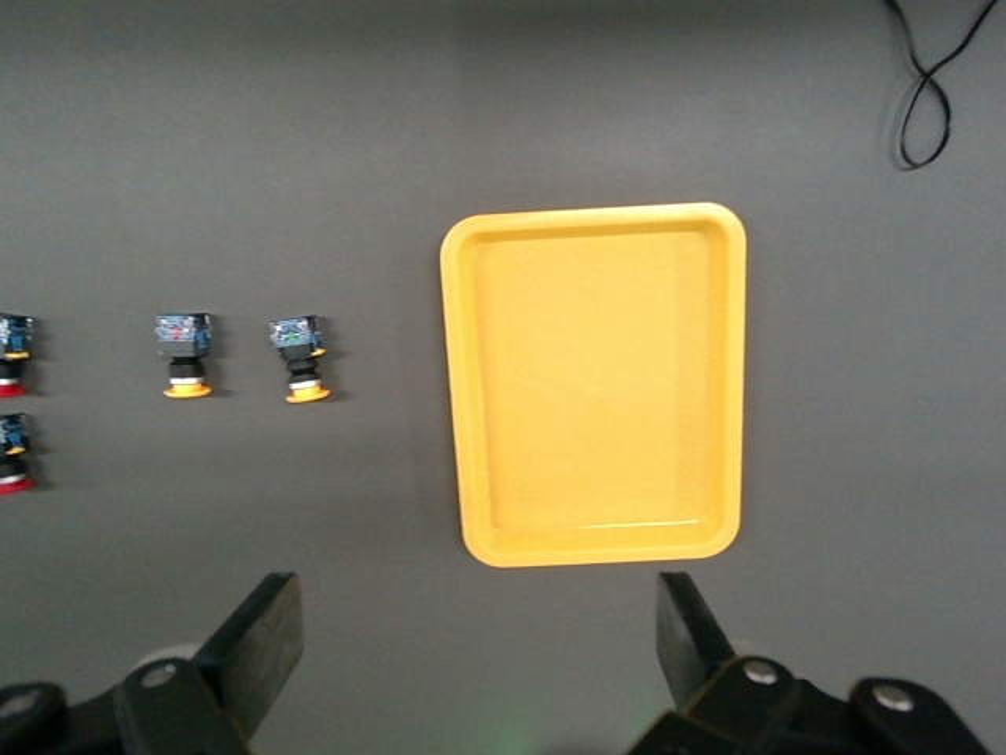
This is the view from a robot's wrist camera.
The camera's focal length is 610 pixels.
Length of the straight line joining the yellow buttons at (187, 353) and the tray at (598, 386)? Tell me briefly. 0.387 m or so.
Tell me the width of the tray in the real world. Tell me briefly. About 0.268 m, judging by the image.
